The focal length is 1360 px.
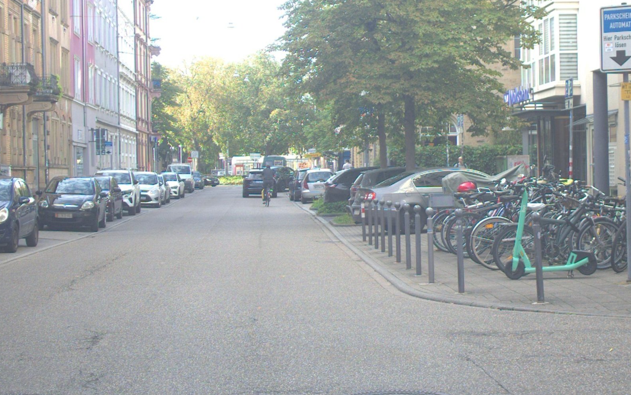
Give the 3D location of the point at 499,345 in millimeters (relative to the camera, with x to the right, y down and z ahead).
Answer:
(1499, 1193, 11096)

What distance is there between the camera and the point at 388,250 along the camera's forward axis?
2470 centimetres

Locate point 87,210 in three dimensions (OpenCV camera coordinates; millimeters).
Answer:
(-6030, 338, 35925)

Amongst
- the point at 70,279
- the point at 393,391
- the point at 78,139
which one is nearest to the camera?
the point at 393,391

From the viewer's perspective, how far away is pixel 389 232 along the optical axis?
84.6 ft

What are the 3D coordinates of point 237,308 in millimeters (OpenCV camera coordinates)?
(-839, 1188, 14690)

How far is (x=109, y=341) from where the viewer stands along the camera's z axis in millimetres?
11984

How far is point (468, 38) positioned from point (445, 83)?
1.43 meters

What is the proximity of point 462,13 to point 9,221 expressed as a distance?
50.1ft

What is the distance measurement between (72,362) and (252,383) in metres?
1.97

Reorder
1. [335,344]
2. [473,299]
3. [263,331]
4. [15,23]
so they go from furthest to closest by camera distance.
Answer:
[15,23]
[473,299]
[263,331]
[335,344]

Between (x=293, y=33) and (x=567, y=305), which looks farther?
(x=293, y=33)

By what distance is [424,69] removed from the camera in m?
35.4

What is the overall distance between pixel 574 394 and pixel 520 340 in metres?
2.89

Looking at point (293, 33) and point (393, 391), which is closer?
point (393, 391)

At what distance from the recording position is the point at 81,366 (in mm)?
10425

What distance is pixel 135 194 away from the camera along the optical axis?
158 ft

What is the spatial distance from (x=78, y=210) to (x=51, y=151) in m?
23.1

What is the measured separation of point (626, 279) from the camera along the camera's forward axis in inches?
661

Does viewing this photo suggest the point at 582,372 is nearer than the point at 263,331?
Yes

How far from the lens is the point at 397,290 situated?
54.5ft

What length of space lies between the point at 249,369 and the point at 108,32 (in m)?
70.7

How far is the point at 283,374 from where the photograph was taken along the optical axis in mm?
9893
